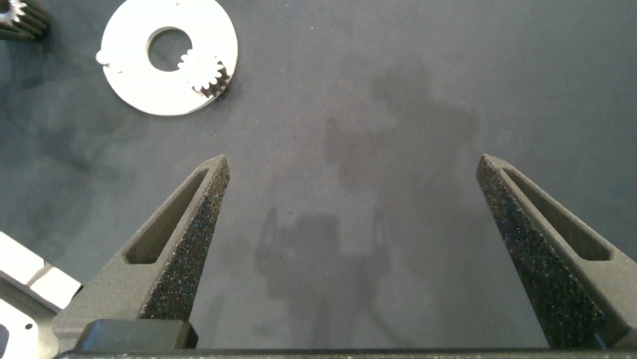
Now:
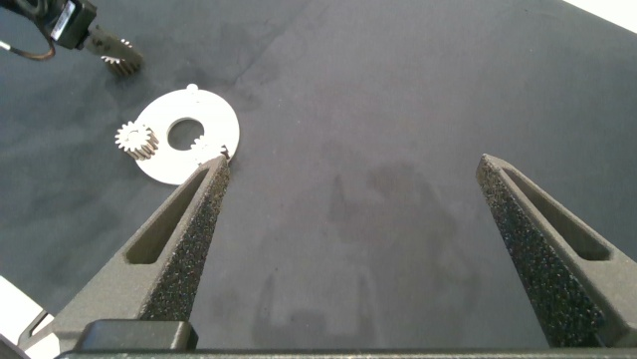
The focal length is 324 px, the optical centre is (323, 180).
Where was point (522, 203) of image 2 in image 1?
on the gripper
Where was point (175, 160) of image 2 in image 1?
[161, 83]
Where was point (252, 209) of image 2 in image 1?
[259, 143]
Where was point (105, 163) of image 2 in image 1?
[75, 87]
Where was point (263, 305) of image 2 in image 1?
[277, 252]
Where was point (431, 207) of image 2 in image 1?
[475, 139]
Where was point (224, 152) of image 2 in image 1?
[222, 72]
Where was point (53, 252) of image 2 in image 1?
[35, 195]
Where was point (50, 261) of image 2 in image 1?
[33, 205]
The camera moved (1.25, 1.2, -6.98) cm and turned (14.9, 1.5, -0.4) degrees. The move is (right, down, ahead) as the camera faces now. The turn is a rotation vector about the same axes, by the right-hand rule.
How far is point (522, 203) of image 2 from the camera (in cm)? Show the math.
Same point in image 1: it moves with the camera, so can't triangulate
Depth by eye ≈ 9.6 cm
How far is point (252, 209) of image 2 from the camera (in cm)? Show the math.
Same point in image 1: (259, 143)
Lens distortion: small
Corrected for the turn = (259, 143) rotated by (-14.9, -1.5, 0.4) degrees = (250, 227)
Parallax in y = 227 - 209 = 18 px
Pixels from centre = 227 - 180 = 47 px
Depth = (focal length × move down - pixels from centre × move ahead) / parallax = (324 × 1.2 - 47 × (-6.98)) / 18 = (388.8 - (-328.06)) / 18 = 716.86 / 18 = 39.8 cm
